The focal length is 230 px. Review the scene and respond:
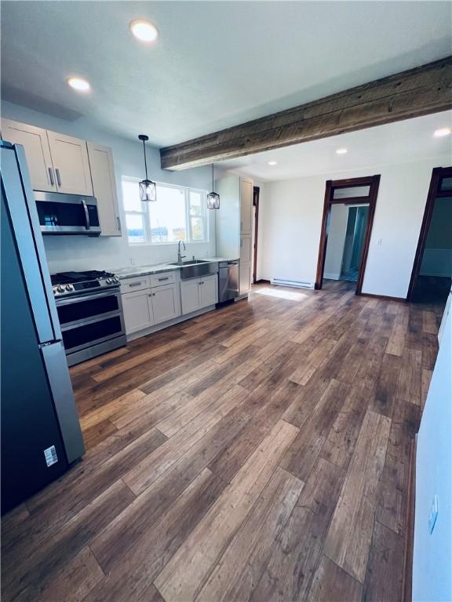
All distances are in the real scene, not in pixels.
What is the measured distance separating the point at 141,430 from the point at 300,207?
5942 millimetres

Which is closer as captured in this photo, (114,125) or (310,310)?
(114,125)

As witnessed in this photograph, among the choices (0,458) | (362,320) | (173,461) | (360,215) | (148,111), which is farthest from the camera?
(360,215)

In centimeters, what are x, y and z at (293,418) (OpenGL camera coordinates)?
(56, -99, -197)

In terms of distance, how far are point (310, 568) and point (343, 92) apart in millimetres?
3498

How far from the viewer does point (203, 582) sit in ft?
3.43

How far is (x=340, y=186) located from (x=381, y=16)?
444cm

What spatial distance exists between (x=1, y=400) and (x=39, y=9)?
2249 millimetres

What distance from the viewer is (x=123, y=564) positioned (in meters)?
1.10

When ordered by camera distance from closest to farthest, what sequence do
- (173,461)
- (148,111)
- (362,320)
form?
(173,461) < (148,111) < (362,320)

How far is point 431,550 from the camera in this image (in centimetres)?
82

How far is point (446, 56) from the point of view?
5.90ft

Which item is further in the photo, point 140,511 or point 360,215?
point 360,215

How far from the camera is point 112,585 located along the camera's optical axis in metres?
1.04

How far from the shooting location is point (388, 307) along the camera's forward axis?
468 centimetres

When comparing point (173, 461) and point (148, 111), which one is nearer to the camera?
point (173, 461)

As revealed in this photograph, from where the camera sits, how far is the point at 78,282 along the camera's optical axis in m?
2.61

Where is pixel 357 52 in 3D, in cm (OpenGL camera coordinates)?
(97, 183, -172)

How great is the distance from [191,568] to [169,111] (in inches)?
144

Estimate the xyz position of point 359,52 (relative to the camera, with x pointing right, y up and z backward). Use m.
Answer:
(0.98, 1.83, -1.73)

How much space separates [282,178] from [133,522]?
6.67 meters

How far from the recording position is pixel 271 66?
1.88m

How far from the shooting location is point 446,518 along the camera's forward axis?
746mm
